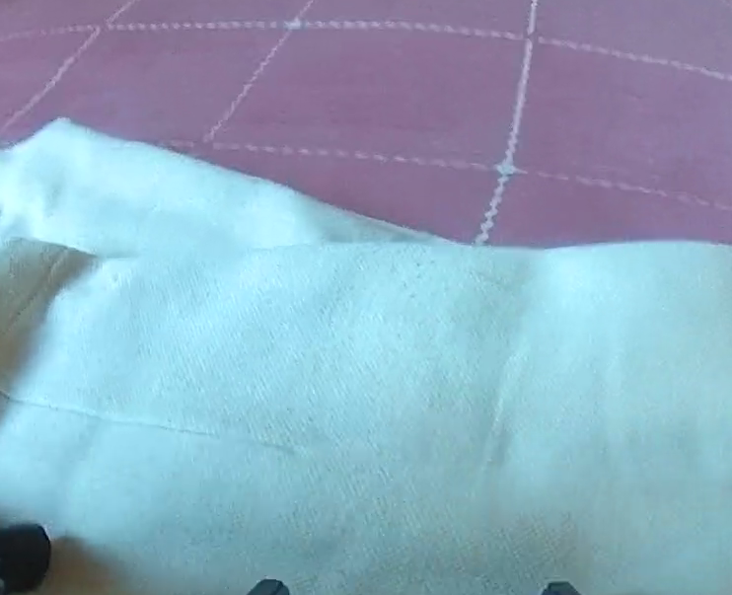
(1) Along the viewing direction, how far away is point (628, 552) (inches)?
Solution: The depth is 6.5 in.
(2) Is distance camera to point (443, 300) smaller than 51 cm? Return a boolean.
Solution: true
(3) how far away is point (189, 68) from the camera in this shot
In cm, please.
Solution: It's roughly 44.3 cm from the lens.
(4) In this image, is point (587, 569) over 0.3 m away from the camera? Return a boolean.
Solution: false
